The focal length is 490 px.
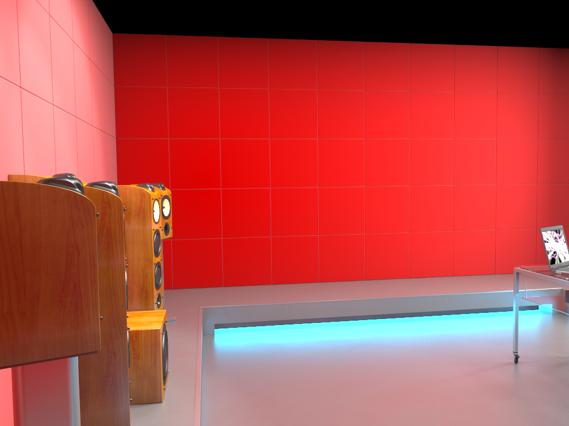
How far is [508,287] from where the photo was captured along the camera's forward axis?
482cm

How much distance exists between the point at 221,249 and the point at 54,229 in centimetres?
388

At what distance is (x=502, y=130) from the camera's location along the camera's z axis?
540cm

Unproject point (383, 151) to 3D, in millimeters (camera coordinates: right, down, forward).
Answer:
(1046, -653, 5196)

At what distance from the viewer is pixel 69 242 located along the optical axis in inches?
44.3

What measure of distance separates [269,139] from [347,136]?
2.68 ft

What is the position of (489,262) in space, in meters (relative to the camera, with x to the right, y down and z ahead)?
(2.27, 0.54, 5.46)

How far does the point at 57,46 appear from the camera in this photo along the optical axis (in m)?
2.90

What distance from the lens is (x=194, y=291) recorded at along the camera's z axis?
4813mm

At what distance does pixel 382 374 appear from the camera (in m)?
3.30

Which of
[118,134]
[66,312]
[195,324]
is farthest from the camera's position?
[118,134]

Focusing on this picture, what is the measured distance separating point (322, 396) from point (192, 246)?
240cm

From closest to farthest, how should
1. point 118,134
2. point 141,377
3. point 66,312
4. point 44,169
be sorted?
point 66,312
point 141,377
point 44,169
point 118,134

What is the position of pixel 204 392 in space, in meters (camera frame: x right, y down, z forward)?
(-0.50, 1.11, 3.05)

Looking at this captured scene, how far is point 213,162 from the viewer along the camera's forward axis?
4.92 metres

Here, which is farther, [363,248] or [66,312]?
[363,248]

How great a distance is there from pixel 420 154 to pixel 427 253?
3.51 ft

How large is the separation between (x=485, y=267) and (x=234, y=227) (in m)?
2.81

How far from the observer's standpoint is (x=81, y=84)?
3447mm

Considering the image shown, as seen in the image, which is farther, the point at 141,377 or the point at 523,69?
the point at 523,69

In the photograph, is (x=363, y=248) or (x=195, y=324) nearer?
(x=195, y=324)

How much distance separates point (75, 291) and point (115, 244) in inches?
20.0

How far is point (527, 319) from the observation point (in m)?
4.56
